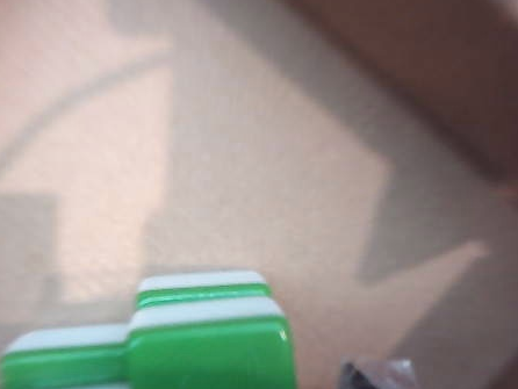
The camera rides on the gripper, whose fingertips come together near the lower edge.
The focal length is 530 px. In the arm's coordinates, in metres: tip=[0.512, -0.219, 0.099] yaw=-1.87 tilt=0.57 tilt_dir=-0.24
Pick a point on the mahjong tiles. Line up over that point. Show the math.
Mahjong tiles: pixel (186, 368)
Spot straight below the gripper: (132, 381)
Error right in the image ≈ 0.010 m
Error up in the image ≈ 0.002 m
Image right, in the arm's axes = (cos(yaw), sin(yaw)) = (cos(-1.87), sin(-1.87)) = (-0.295, -0.956)
Image up, in the arm's axes = (-sin(yaw), cos(yaw)) = (0.956, -0.295)
Move = error right · image right + error up · image up = 0.010 · (-0.295, -0.956) + 0.002 · (0.956, -0.295) = (-0.001, -0.010) m
New position = tip + move = (0.512, -0.219) + (-0.001, -0.010) = (0.511, -0.229) m
Length of the move = √((-0.001)² + (-0.010)²) = 0.010 m
Lined up before the move (within 0.02 m)? 0.010 < 0.02, so yes
